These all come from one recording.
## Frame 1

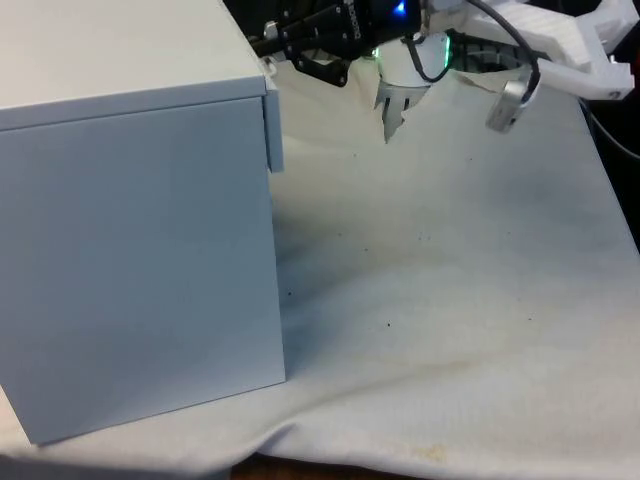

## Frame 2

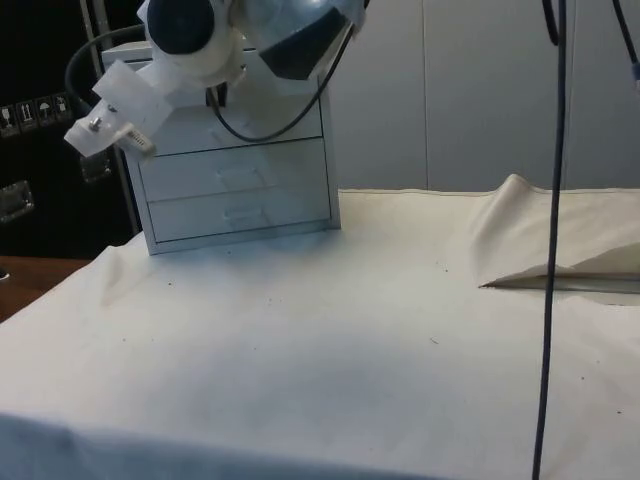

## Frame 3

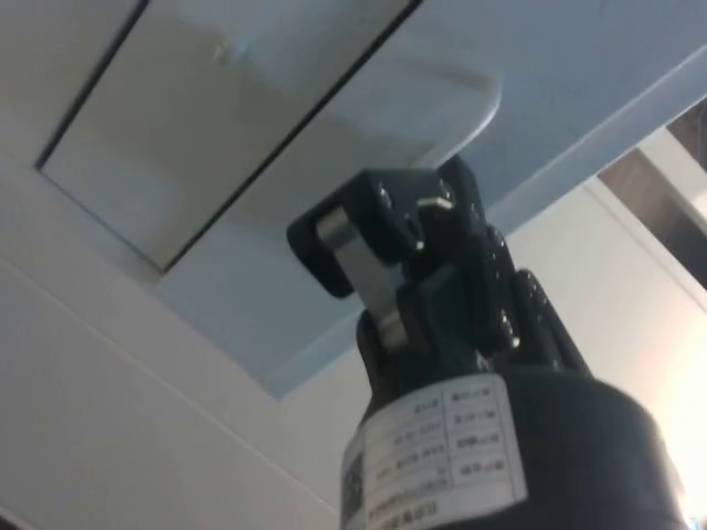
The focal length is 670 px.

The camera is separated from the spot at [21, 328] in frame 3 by 117 centimeters.
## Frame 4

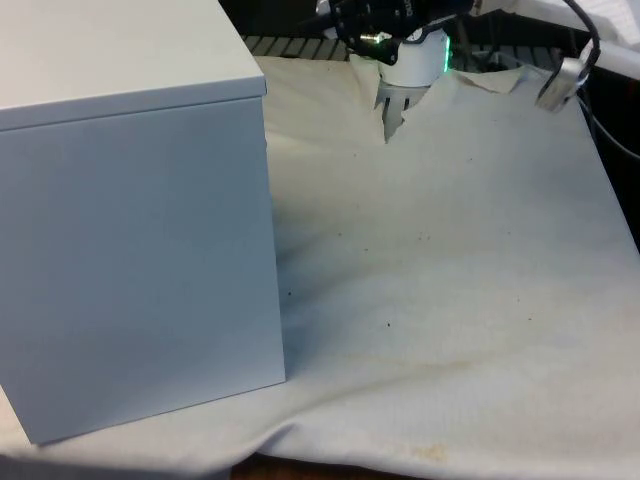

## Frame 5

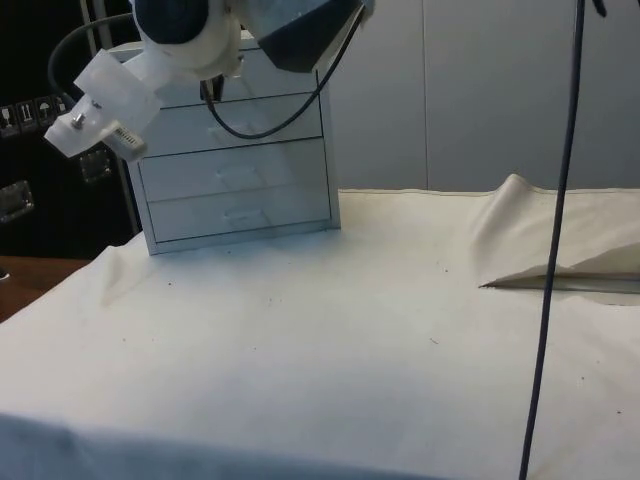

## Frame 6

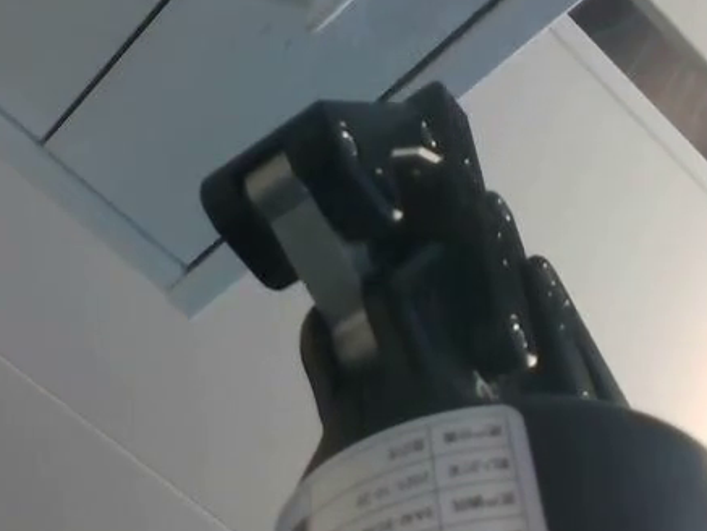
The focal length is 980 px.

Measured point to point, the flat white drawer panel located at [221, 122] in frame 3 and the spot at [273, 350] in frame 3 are 12 centimeters apart.
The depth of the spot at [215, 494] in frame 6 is 131 centimeters.
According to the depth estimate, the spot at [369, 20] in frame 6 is 34 centimeters from the camera.
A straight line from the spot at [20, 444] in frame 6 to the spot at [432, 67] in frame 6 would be 107 centimeters long.
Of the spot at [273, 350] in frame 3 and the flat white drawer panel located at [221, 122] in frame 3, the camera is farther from the spot at [273, 350] in frame 3.
